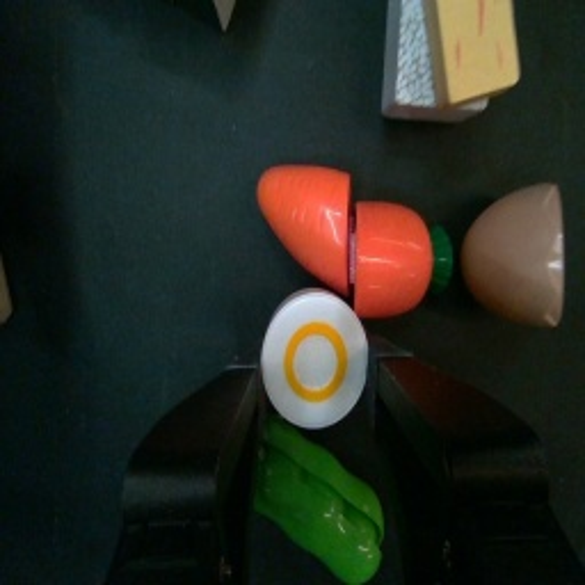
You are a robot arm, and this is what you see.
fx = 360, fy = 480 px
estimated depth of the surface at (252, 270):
170mm
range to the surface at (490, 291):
148mm
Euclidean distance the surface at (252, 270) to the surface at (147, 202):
54mm
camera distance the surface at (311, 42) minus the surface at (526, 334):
-24mm
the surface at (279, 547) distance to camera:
191mm
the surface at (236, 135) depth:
161mm
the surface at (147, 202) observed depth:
164mm
